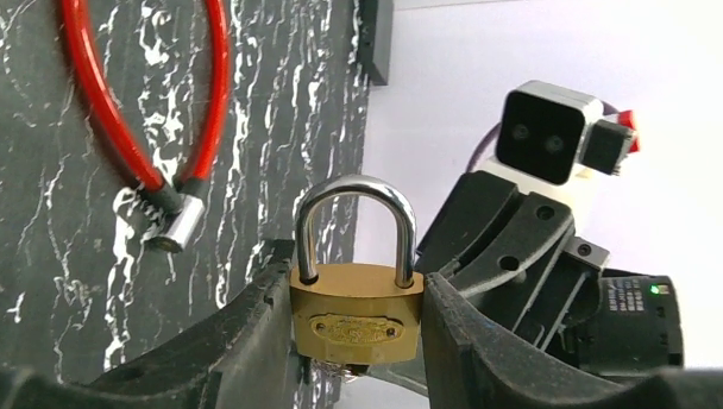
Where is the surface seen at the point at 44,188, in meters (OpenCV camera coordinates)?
(-0.180, -0.009, 0.291)

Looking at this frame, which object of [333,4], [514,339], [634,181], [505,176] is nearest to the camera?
[514,339]

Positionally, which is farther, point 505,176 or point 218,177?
point 218,177

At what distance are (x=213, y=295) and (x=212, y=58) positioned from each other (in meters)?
0.207

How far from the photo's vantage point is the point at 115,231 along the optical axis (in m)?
0.344

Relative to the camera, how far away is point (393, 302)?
0.438ft

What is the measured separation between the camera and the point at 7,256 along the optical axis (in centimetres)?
27.0

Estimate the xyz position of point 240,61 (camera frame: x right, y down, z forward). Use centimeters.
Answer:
(-11.4, -13.6, 49.3)

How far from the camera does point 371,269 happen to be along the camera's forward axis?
5.65 inches

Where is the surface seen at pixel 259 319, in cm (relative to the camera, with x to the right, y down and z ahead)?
(-2.1, 2.4, 10.6)

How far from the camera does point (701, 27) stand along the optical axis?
81.6 centimetres

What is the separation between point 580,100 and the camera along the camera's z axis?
244 mm

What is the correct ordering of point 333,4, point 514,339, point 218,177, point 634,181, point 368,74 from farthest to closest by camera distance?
point 368,74
point 634,181
point 333,4
point 218,177
point 514,339

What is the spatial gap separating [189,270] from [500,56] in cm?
68.3

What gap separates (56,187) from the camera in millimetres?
298

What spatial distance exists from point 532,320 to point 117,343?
10.84 inches

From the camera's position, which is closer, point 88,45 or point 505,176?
point 505,176

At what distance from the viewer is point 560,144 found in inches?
9.74

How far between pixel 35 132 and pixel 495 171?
0.252 m

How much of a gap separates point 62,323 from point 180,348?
0.875ft

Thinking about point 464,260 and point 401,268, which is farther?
point 464,260

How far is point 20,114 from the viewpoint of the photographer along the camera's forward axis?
0.277 m

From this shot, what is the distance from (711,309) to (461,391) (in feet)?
2.652
